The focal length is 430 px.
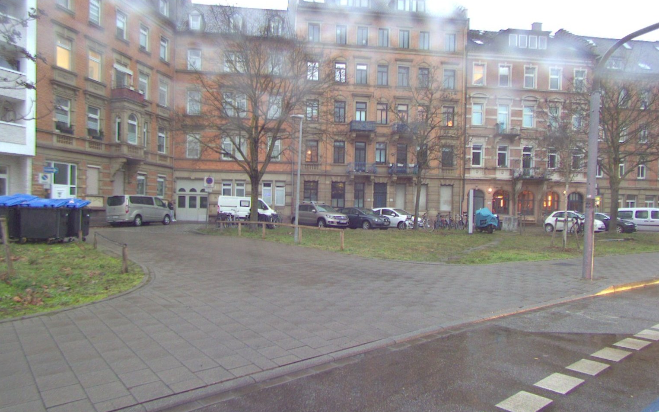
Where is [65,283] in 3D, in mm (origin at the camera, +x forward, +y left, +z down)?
(6915, 4468, 1263)

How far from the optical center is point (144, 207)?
26.9m

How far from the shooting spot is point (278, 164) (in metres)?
37.7

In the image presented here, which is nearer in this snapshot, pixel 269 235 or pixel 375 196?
pixel 269 235

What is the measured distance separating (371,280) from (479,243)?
443 inches

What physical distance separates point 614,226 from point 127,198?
1143 inches

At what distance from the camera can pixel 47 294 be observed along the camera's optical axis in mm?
6141

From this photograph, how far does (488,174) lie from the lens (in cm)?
4147

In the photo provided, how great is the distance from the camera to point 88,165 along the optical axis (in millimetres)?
27407

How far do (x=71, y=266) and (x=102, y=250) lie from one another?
12.0 feet

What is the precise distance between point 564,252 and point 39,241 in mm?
18246

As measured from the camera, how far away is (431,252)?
1435 centimetres

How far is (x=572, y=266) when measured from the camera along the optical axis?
39.2 feet

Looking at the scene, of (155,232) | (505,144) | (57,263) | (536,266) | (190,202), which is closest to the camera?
(57,263)

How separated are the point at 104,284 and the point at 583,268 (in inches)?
448

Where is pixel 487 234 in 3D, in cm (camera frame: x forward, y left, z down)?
(2386, -847, 148)

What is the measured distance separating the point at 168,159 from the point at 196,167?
7.74 ft

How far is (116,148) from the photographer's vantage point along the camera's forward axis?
28.9 meters

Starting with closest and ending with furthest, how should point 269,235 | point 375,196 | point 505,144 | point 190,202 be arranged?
point 269,235 → point 190,202 → point 375,196 → point 505,144

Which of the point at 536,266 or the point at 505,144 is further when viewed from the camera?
the point at 505,144

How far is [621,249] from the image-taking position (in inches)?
708

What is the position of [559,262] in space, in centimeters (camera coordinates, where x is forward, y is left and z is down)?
(1297, -663, 158)

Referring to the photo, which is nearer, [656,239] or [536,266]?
[536,266]
